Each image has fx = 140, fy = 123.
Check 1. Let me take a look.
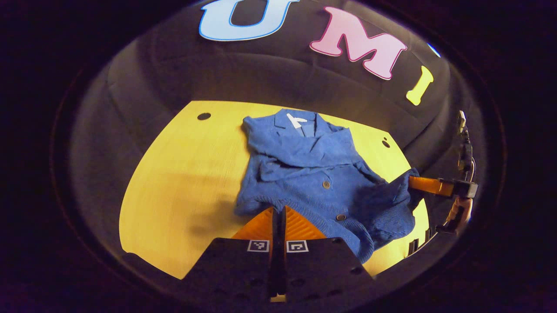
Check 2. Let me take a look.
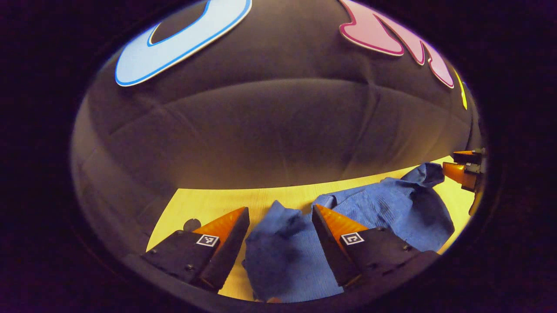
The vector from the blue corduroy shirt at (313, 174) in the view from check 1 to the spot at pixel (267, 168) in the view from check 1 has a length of 4.8 inches.
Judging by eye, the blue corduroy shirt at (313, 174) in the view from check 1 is 13.8 inches from the camera.
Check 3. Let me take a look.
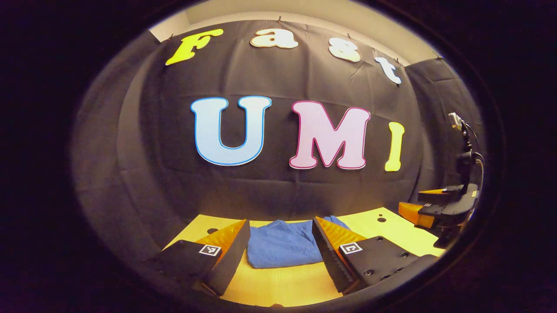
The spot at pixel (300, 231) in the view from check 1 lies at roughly 3.7 inches from the camera.
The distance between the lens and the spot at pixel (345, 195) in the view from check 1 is 12.9 inches.
